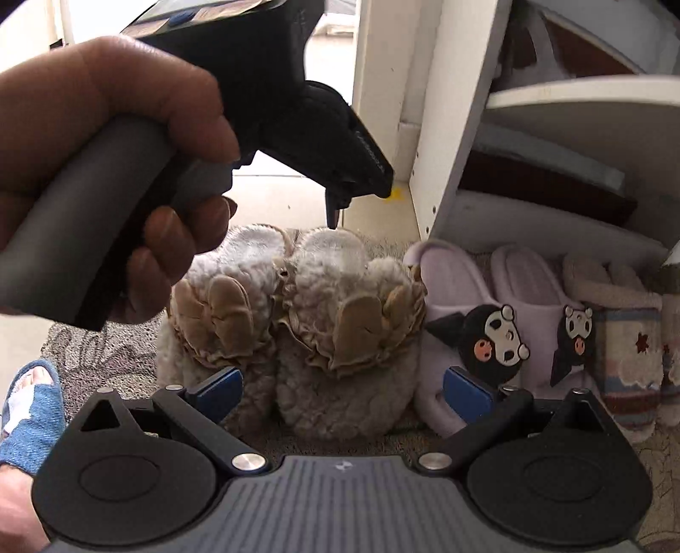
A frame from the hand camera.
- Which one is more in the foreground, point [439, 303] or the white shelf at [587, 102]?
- the white shelf at [587, 102]
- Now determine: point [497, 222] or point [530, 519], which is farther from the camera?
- point [497, 222]
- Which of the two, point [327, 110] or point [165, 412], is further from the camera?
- point [327, 110]
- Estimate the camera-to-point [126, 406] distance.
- roughly 7.2cm
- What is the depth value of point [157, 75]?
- roughly 6.2cm
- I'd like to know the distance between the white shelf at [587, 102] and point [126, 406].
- roughly 24.0cm
